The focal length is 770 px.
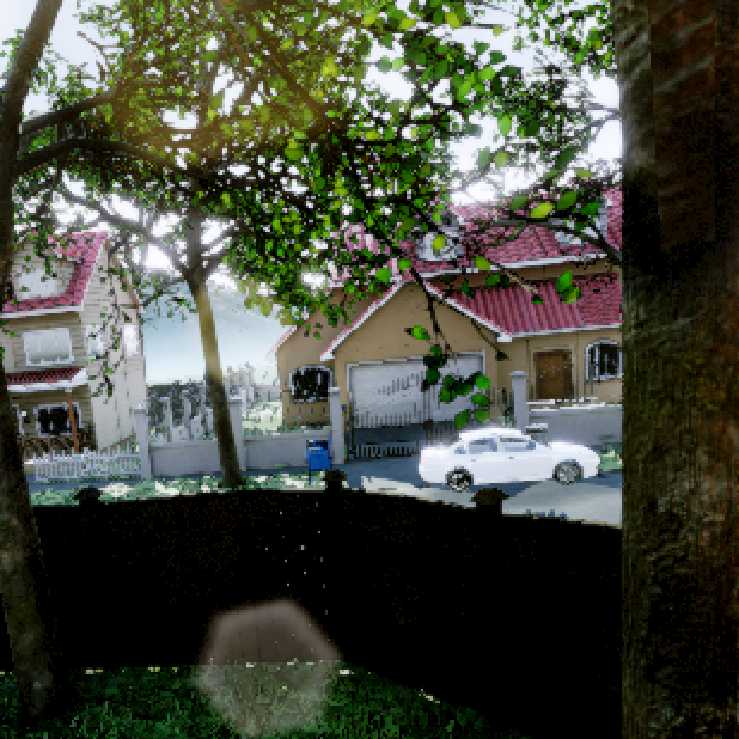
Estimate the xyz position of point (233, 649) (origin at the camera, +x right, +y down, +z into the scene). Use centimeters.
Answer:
(-188, 384, 986)

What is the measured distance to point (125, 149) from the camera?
28.5 feet

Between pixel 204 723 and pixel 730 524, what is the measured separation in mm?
7236

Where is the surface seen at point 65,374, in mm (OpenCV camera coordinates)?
(-12039, 263, 28840)

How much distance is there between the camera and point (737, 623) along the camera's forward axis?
9.00 feet

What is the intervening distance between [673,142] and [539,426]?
21495mm

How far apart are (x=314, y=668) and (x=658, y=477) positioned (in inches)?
316

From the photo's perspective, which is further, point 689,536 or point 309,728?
point 309,728

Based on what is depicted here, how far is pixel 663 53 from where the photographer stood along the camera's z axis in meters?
2.57

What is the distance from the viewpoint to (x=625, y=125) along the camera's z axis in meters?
2.80

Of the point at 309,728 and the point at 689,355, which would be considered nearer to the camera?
the point at 689,355

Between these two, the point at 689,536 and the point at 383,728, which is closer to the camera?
the point at 689,536

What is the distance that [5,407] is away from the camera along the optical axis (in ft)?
28.2

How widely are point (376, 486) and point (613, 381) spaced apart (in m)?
15.7

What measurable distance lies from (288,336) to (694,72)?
33.3 meters

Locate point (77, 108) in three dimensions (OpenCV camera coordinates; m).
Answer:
(-3.57, -3.08, 9.29)

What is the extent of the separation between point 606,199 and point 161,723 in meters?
31.7

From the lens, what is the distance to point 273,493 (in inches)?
384

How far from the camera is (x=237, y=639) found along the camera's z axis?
9856 mm

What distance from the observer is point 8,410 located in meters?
8.62

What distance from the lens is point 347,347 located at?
98.2 ft
